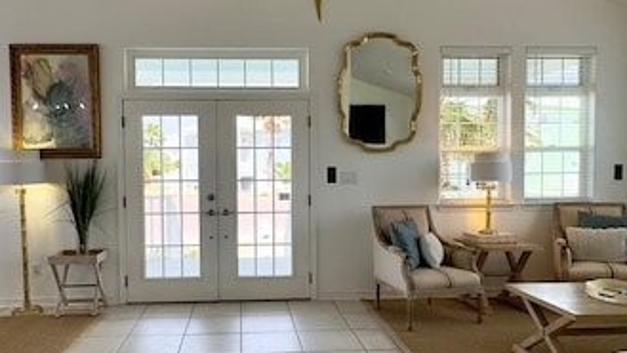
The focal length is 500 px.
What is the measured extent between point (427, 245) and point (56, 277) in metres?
3.34

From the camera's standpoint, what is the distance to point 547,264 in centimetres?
523

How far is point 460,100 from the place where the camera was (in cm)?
518

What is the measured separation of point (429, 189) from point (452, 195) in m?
0.28

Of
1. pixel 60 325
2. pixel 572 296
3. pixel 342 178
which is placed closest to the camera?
pixel 572 296

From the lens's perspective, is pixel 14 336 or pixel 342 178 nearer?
pixel 14 336

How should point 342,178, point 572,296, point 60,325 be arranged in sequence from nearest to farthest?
point 572,296
point 60,325
point 342,178

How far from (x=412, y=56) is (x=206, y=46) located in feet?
6.52

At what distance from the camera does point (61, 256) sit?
4.16m

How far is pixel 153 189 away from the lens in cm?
464

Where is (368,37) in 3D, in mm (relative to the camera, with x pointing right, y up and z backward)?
(505, 1332, -4892)

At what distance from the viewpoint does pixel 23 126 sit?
4430 millimetres

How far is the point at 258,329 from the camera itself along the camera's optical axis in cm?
397

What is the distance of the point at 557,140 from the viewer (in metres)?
5.31

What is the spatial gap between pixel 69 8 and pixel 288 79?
2.15 meters

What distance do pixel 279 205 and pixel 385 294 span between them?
4.56 ft

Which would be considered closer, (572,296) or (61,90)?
(572,296)

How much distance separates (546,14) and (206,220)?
3.90 m

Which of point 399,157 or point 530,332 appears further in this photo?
point 399,157

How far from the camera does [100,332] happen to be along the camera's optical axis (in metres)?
3.84

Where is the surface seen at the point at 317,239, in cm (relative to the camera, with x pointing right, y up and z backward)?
(1, -62, -488)

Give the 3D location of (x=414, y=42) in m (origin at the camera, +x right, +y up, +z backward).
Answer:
(0.96, 1.30, -5.00)

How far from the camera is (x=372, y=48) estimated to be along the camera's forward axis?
4.92 meters
